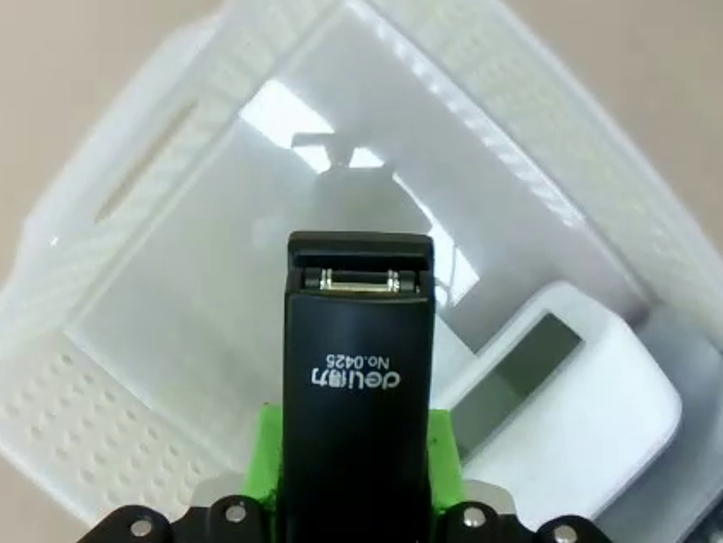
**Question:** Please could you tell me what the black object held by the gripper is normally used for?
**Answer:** It is normally used for fastening sheets of paper together with staples.

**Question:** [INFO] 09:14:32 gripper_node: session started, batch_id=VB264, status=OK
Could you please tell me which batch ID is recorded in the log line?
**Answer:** The batch ID recorded in the log line is VB264.

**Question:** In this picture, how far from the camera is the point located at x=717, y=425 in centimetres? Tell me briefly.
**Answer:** Its depth is about 18.4 centimeters.

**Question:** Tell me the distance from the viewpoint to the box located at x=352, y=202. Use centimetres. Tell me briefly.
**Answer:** Estimated at 24.5 centimeters.

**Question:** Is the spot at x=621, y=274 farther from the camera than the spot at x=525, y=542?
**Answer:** Yes

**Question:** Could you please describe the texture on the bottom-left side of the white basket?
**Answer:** Rows of small round dots

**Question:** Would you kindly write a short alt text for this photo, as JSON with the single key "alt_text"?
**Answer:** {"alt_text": "A gripper with green pads holds a black stapler above a white plastic basket."}

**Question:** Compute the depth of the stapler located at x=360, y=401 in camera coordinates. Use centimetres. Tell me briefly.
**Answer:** That's 10.9 centimeters.

